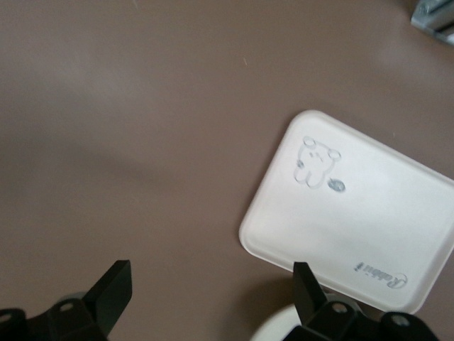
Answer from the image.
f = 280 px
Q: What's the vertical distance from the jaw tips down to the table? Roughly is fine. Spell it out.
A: twenty-three centimetres
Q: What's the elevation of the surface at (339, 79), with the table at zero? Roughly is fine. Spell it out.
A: zero centimetres
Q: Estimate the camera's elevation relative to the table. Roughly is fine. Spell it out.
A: thirty-nine centimetres
